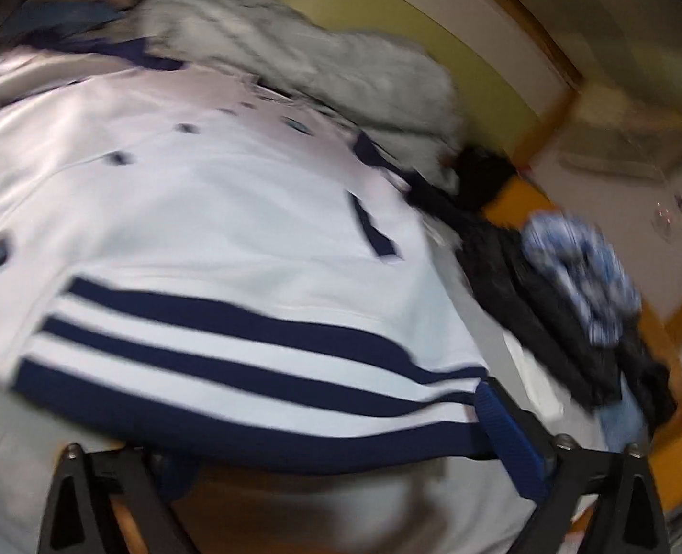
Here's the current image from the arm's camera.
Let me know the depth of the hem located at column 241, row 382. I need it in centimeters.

around 7.9 centimetres

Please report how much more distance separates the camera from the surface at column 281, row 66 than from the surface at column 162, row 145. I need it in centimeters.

around 39.1 centimetres

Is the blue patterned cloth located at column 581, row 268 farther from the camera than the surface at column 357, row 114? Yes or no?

no

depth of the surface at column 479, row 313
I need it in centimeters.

around 27.5 centimetres

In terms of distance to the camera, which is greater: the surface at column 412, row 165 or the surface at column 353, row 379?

the surface at column 412, row 165

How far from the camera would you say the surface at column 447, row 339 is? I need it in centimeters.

around 16.1 centimetres

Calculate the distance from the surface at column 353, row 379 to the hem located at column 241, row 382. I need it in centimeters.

around 3.6 centimetres

